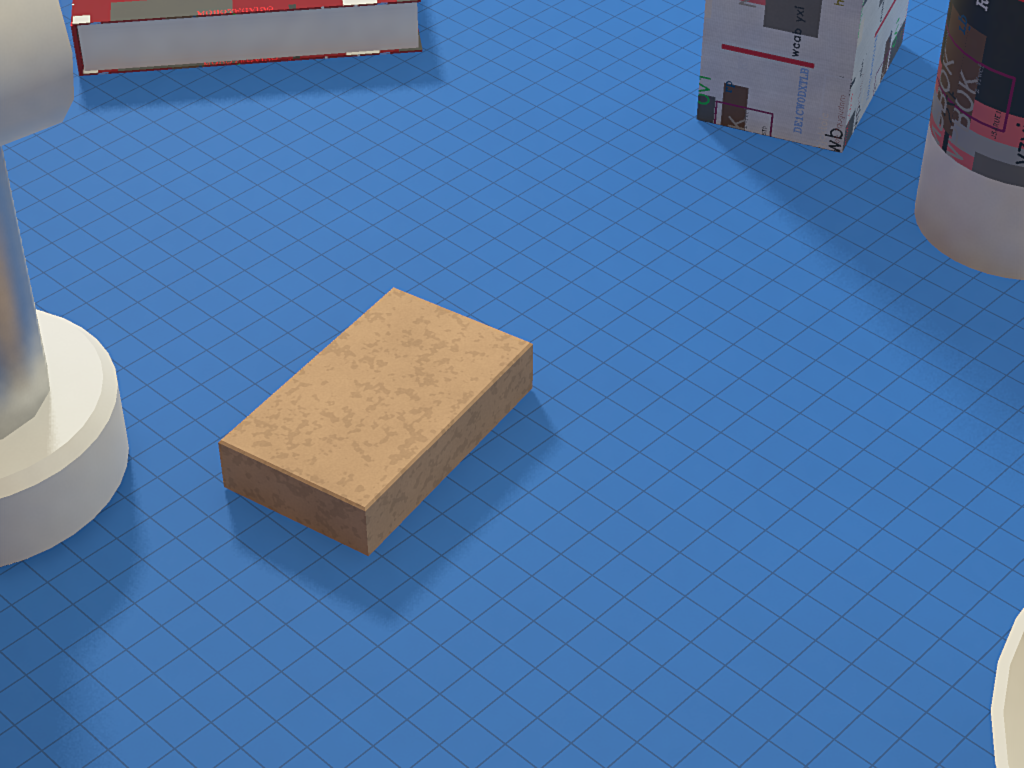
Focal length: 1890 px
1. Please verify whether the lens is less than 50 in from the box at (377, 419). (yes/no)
Yes.
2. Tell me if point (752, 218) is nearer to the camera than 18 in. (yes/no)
No.
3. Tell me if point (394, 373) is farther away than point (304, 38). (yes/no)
No.
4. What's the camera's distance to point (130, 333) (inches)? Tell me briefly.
26.2 in.
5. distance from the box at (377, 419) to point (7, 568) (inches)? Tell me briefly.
roughly 4.8 in
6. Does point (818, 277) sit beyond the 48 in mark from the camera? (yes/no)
No.
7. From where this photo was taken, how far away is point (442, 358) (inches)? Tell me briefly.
Roughly 24.5 in.
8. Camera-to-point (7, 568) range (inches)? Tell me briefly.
About 22.8 in from the camera.
